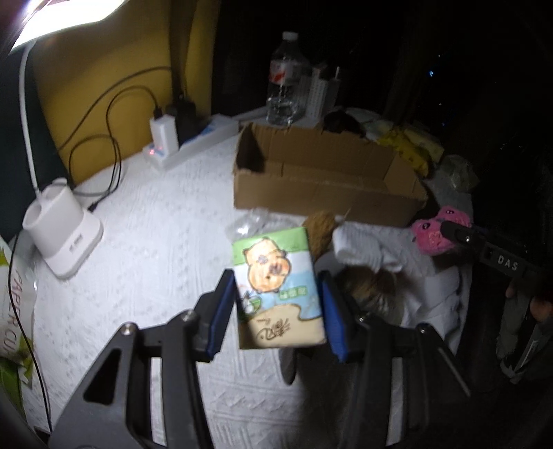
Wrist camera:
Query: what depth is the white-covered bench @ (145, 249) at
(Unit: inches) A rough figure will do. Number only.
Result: 8
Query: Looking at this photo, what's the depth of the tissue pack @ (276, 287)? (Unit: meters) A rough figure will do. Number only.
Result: 0.10
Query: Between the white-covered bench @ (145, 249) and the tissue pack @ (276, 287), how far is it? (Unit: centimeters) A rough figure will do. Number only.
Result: 19
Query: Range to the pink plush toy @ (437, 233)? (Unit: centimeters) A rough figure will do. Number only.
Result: 18
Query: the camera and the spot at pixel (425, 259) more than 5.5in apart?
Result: Yes
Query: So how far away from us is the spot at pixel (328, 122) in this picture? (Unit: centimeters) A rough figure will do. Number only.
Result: 44
